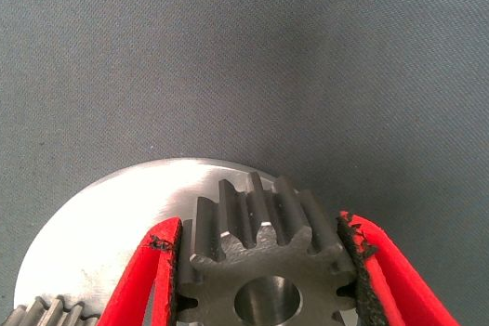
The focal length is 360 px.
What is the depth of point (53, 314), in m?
0.133
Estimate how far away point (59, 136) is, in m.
0.131
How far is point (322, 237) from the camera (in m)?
0.079
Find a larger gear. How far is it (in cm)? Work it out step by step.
Position in the image: (266, 267)
Edge pixels: (178, 266), (352, 266)
Size in pixels = 352 - 178 = 174 px
True size: about 3.9 cm
Depth = focal length * true size / size in pixels = 360 * 3.9 / 174 = 8.1 cm
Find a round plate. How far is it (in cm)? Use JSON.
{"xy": [75, 260], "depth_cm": 13.8}
